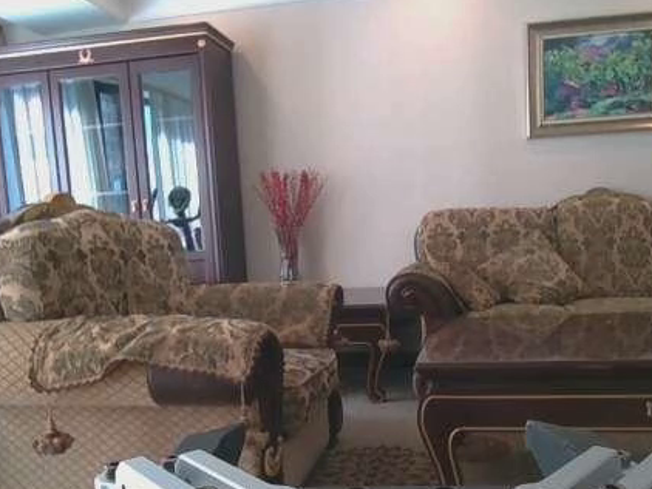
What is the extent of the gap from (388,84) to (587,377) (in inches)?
101.60

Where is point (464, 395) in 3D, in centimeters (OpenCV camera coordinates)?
(38.9, 42.5, 166.2)

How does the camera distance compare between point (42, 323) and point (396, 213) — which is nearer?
point (42, 323)

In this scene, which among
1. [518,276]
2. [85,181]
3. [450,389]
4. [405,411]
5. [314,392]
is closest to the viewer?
[450,389]

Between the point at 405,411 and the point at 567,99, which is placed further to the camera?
the point at 567,99

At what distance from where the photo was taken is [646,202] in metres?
3.257

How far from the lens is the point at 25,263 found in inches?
67.48

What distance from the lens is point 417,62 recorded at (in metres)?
3.724

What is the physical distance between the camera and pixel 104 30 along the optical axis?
13.862 feet

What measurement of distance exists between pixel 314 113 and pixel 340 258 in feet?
3.010

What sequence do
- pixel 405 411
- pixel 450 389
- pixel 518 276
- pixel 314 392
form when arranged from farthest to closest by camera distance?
1. pixel 518 276
2. pixel 405 411
3. pixel 314 392
4. pixel 450 389

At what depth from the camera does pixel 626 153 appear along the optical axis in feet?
11.395

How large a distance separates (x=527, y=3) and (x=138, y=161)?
2.451 meters

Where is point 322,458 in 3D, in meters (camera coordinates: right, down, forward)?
(-0.014, 0.837, 2.314)

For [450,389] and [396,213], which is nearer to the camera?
[450,389]

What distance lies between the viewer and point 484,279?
3.131 meters

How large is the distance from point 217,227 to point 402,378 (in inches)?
54.62

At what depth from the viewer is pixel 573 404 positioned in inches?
62.97

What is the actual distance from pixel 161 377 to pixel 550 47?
3.044 meters

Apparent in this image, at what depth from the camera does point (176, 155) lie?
371.3cm

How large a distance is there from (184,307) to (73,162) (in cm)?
204.2

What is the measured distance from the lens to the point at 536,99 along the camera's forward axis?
11.700 ft

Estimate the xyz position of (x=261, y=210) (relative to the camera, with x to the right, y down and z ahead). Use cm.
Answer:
(-40.5, -21.2, 397.2)
